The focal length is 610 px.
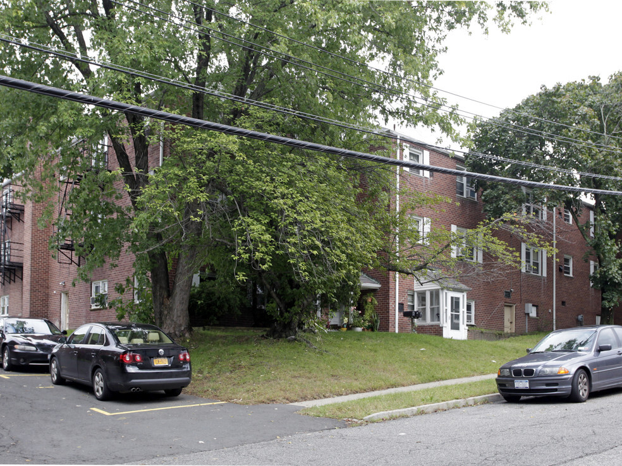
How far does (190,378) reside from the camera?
41.4 feet

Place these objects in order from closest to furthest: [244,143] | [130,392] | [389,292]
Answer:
[130,392]
[244,143]
[389,292]

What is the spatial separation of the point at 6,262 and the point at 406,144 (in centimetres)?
2259

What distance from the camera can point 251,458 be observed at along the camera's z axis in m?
7.59

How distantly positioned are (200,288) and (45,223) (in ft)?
24.4

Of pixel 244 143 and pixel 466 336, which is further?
pixel 466 336

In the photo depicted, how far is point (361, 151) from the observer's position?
59.2 feet

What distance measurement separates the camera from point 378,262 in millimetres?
17687

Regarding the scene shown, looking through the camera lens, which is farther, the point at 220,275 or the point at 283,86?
the point at 220,275

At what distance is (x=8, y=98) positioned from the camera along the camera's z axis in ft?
52.6

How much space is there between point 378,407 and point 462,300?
1607 cm

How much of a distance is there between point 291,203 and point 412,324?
507 inches

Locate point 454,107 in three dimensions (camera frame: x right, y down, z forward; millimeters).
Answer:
(3990, -3497, 16998)

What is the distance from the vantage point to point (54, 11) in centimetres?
1657

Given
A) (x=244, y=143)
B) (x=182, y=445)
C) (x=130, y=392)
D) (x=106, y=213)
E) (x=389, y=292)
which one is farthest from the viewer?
(x=389, y=292)

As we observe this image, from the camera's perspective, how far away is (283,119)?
15702mm

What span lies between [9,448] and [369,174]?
12691mm

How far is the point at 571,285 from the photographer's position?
33725 millimetres

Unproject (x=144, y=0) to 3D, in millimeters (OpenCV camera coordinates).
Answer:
(-4203, -5882, 15544)

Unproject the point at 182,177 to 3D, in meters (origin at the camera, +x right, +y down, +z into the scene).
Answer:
(-3.08, -1.32, 14.72)

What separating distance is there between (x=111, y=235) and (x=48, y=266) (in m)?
17.9

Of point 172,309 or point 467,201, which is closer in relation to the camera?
point 172,309

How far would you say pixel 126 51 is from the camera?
1400 centimetres
